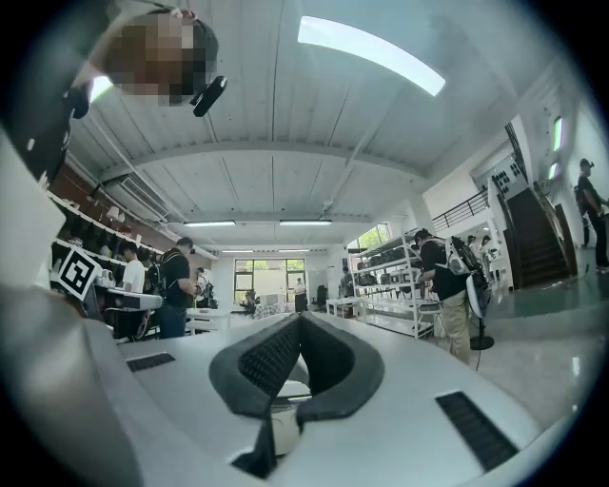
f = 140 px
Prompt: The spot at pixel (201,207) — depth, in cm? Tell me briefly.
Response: Looking through the camera, the spot at pixel (201,207) is about 277.4cm away.

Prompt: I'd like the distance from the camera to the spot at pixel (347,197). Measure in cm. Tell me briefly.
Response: The range from the camera to the spot at pixel (347,197) is 288.4cm.

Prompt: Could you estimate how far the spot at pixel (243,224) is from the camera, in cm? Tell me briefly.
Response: The range from the camera to the spot at pixel (243,224) is 372.0cm.

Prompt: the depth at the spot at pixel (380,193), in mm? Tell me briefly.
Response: From the viewpoint of this photo, the spot at pixel (380,193) is 2752mm away.

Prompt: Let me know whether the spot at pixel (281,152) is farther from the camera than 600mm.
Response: Yes.

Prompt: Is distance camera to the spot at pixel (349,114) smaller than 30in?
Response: No.

